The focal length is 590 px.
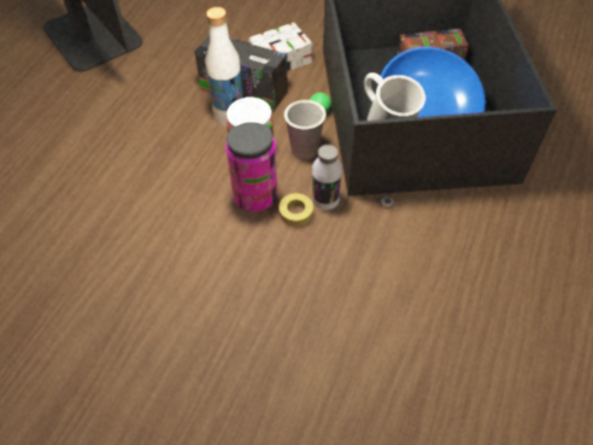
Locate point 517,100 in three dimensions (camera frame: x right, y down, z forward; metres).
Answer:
(0.371, -0.205, 1.028)

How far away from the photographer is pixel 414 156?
0.965m

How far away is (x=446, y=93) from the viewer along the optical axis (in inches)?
43.20

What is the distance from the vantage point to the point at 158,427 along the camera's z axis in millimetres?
793

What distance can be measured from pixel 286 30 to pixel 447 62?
1.143ft

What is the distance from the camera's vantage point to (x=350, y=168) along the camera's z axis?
0.980 m

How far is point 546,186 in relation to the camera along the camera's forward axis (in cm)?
104.3

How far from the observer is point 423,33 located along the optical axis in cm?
120.1

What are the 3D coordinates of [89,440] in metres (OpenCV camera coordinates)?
(-0.280, 0.296, 0.782)

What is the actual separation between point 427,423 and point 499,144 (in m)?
0.447

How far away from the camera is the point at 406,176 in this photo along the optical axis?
100.5 centimetres

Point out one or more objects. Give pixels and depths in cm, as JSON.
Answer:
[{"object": "bottle", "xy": [327, 179], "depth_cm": 95.2}, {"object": "cup", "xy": [304, 136], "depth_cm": 102.6}]

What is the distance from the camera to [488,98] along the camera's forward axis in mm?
1154
